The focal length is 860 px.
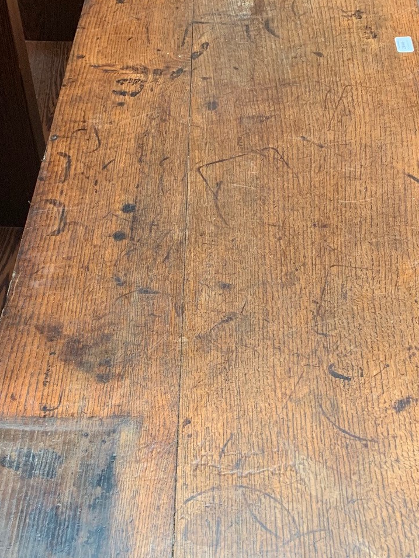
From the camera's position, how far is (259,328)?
84 centimetres

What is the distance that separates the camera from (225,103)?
1.09 metres

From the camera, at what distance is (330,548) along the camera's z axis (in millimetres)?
675

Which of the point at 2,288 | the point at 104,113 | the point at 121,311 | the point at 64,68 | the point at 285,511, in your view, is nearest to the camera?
the point at 285,511

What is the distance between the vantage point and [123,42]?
118cm

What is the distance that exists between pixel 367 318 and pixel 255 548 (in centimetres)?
27

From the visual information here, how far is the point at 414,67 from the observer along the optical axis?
1133mm

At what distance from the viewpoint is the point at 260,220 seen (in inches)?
37.1

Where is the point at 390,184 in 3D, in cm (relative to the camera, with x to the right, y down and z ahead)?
(21, -11, 98)

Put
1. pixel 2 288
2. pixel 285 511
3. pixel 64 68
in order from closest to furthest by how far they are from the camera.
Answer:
pixel 285 511 → pixel 2 288 → pixel 64 68

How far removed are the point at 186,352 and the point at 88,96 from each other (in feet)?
1.41

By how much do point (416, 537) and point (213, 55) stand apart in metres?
0.72

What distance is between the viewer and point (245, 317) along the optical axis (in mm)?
848

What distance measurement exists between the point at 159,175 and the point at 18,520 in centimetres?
44

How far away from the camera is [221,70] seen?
1136mm

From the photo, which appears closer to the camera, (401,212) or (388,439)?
(388,439)

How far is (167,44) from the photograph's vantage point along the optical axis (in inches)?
46.3

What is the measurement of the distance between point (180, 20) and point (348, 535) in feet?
2.61

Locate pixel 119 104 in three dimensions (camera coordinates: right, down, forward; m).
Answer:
(-0.11, -0.21, 1.09)

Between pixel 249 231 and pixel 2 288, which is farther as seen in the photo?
pixel 2 288

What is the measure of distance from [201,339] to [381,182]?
306 mm

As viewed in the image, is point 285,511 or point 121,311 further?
point 121,311

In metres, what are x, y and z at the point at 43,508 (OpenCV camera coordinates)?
(-0.14, 0.19, 0.72)
